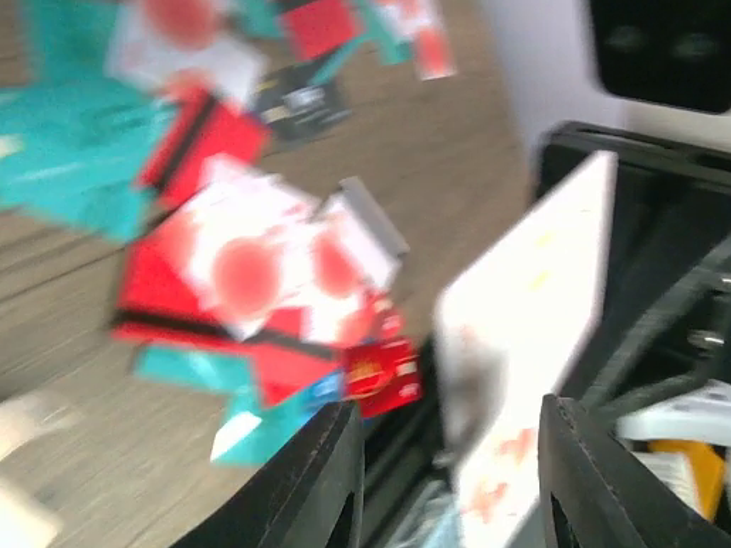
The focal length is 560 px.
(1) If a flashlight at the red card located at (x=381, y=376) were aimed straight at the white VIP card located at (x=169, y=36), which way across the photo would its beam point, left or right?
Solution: Left.
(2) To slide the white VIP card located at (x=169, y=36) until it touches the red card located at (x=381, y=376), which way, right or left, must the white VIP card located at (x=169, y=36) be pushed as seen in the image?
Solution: Right.
